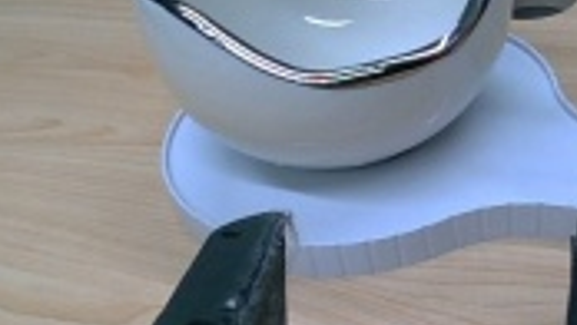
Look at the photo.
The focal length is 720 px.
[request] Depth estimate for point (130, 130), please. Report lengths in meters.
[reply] 0.369 m.
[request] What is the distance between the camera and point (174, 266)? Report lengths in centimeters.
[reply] 27.8 cm.
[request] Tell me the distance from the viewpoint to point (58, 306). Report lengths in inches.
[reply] 10.9 in.
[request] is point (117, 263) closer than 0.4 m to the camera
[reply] Yes.
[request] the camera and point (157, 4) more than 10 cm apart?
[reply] Yes.
